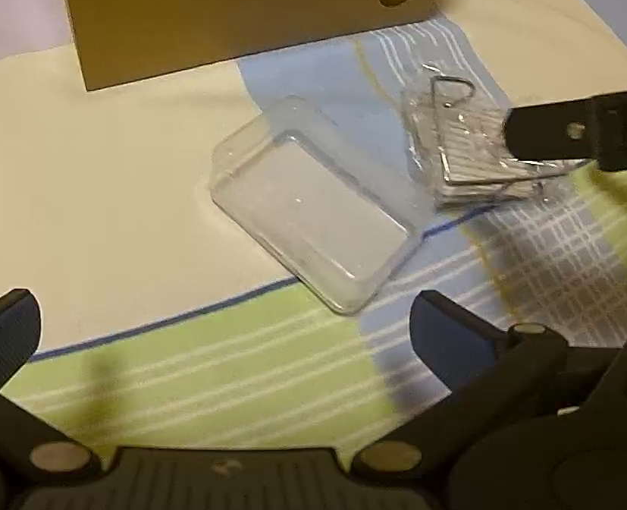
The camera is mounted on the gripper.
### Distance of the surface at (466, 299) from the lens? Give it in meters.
0.239m

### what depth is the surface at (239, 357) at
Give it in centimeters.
21.3cm

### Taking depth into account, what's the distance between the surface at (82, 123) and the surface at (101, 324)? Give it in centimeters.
10.4cm

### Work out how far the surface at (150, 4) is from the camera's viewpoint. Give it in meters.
0.227m

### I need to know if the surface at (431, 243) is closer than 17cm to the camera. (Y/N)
N

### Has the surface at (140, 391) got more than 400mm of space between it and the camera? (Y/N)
N

